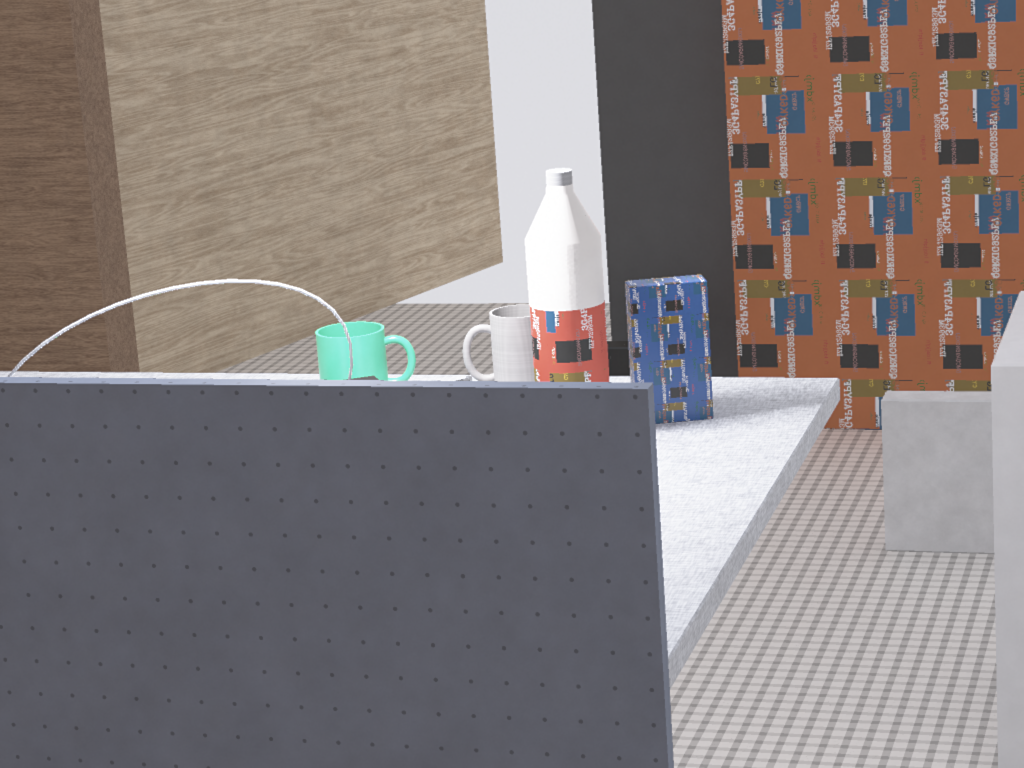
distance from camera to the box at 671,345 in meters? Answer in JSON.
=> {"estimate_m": 2.83}
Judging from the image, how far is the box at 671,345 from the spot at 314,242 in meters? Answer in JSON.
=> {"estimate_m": 4.73}
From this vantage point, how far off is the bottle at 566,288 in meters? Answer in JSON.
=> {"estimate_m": 2.77}
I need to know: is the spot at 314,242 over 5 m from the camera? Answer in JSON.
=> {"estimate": true}
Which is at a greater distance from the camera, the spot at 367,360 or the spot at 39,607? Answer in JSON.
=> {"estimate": "spot at 367,360"}
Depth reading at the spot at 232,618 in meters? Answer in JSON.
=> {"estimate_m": 2.16}
